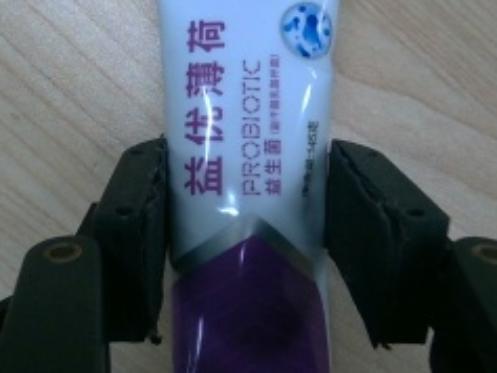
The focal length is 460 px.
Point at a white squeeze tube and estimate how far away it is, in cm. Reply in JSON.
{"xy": [248, 5], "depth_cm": 9.8}
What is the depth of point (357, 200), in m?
0.08
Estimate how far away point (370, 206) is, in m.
0.07
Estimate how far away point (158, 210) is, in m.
0.08
